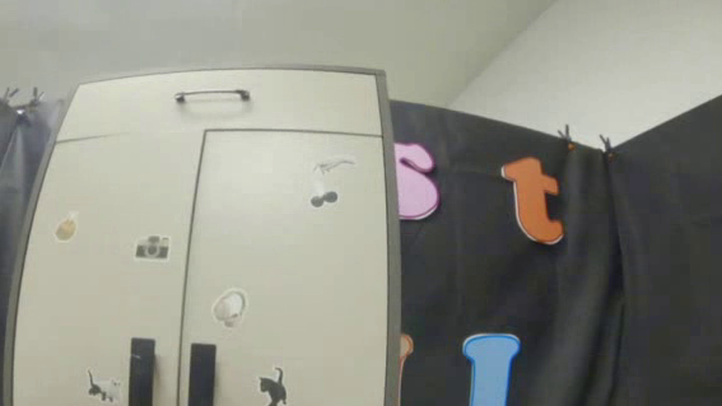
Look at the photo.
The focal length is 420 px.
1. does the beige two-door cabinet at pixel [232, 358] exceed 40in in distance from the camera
No
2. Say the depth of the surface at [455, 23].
Its depth is about 79.4in.
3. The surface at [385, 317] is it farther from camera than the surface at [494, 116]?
No
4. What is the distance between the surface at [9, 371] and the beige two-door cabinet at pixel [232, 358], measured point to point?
13.1in
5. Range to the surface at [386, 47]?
Roughly 87.5in from the viewpoint.
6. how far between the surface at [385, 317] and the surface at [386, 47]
Roughly 83.1in.
